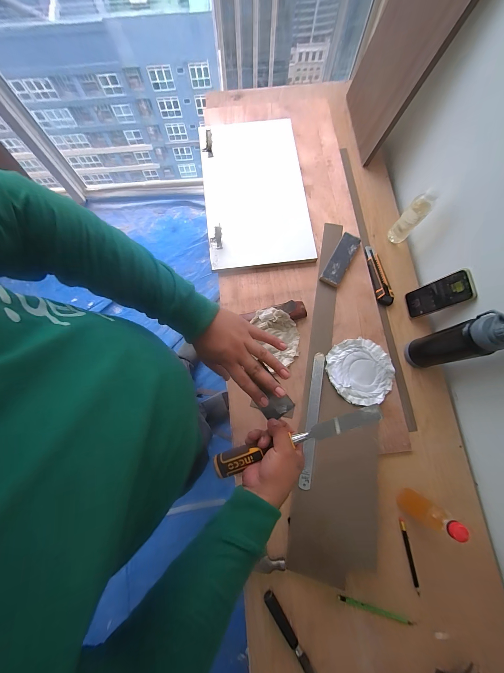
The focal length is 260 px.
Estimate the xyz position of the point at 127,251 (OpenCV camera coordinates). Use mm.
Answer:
(-159, -109, 328)

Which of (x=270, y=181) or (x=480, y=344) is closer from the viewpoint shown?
(x=480, y=344)

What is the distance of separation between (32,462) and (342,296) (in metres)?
0.743

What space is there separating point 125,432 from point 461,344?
66.1 cm

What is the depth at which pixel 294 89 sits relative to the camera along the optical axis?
951mm

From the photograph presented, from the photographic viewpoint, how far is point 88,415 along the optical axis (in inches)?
7.97

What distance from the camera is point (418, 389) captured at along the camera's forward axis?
71.8cm

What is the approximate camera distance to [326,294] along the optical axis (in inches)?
29.71

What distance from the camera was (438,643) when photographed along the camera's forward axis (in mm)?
568

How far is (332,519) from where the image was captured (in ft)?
1.930

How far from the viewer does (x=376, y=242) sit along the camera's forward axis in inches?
32.21

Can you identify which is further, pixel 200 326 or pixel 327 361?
pixel 327 361

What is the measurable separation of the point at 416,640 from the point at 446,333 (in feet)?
2.258

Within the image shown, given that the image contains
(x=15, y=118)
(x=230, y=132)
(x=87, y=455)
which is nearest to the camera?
(x=87, y=455)

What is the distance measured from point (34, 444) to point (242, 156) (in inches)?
40.46

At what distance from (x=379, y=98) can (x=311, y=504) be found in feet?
3.901

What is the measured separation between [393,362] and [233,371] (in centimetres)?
55.2

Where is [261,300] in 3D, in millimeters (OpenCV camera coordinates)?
(28, -106, 759)

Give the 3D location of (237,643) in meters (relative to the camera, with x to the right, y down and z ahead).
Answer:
(-0.056, 1.189, 0.995)

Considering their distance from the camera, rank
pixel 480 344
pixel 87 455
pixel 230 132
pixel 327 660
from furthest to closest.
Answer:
1. pixel 230 132
2. pixel 327 660
3. pixel 480 344
4. pixel 87 455

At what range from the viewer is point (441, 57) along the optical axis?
23.74 inches

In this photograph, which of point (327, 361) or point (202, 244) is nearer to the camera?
point (327, 361)

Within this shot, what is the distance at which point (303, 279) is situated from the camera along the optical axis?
76.5 cm
